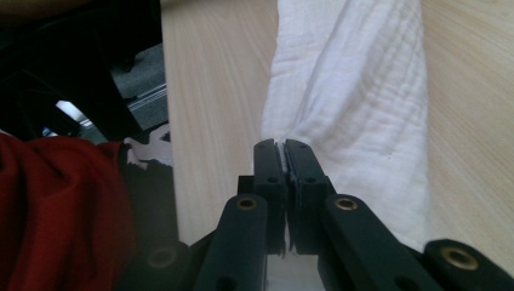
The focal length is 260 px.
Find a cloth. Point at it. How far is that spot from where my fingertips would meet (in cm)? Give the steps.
Where the fingertips would meet: at (277, 165), depth ≈ 11.2 cm
Cloth: at (347, 102), depth ≈ 13.8 cm
Forward = object depth − fingertip depth = 13.8 − 11.2 = 2.6 cm
Right of the fingertips ≈ 3.9 cm
Down from the fingertips ≈ -3.1 cm
Straight-line distance = √(forward² + right² + down²) = √(2.6² + 3.9² + (-3.1)²) = 5.6 cm
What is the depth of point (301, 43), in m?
0.202
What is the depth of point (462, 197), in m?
0.115
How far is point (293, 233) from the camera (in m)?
0.080
